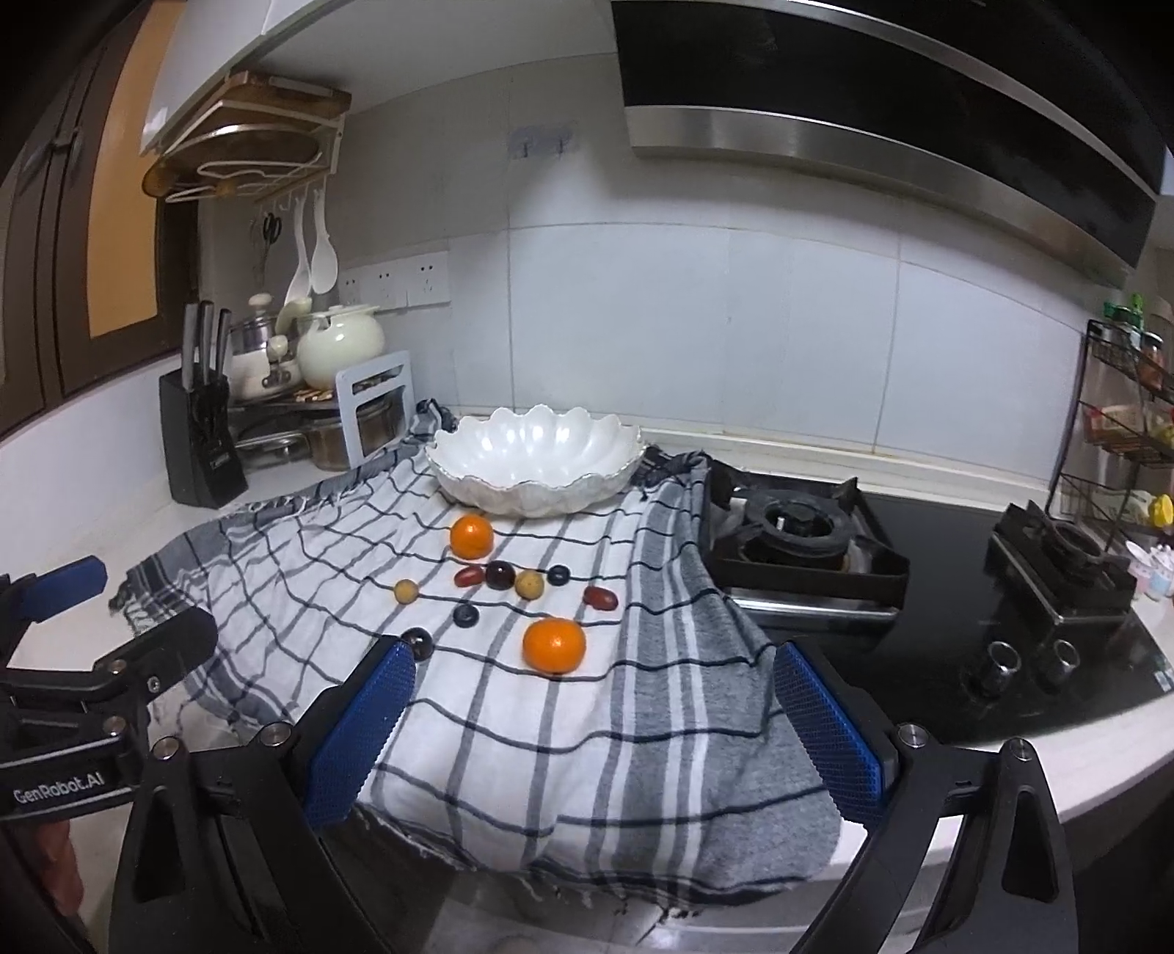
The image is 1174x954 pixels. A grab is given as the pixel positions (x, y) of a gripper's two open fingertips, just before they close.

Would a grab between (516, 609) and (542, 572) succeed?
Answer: Yes

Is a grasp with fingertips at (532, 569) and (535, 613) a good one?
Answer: Yes

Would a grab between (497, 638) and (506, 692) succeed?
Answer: No

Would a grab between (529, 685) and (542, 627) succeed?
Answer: Yes

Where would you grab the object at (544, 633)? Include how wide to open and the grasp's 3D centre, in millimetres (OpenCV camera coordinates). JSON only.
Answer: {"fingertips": [[504, 665], [601, 641]], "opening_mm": 76, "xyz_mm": [-30, 111, 325]}

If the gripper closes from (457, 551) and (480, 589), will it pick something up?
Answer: No

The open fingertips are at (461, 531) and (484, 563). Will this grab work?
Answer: Yes

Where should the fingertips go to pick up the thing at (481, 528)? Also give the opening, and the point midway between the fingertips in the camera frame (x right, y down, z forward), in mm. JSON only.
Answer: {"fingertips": [[437, 551], [504, 535]], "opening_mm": 72, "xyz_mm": [-127, 40, 455]}

